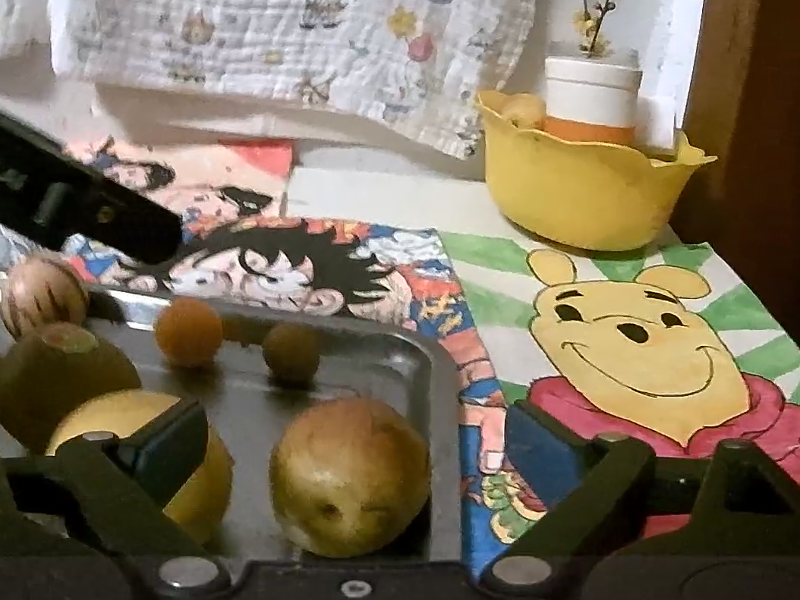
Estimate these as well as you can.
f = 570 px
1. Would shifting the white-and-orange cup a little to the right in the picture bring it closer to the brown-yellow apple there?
no
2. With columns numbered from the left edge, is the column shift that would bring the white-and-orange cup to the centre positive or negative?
negative
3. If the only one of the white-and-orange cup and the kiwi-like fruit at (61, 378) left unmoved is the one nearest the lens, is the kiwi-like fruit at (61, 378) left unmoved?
yes
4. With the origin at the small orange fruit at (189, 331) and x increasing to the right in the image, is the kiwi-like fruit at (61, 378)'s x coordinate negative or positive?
negative
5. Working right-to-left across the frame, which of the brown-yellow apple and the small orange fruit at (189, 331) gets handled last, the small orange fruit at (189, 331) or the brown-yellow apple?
the small orange fruit
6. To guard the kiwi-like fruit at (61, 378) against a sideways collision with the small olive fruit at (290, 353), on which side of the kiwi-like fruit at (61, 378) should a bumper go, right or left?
right
